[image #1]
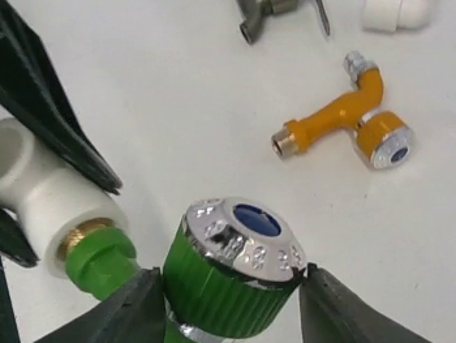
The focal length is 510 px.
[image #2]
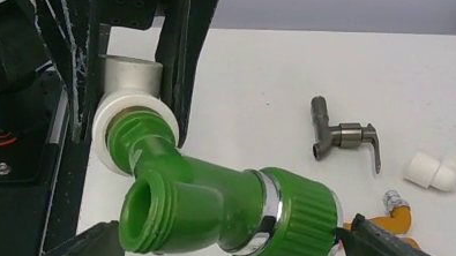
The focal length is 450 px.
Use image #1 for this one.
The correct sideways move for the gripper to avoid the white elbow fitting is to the left.
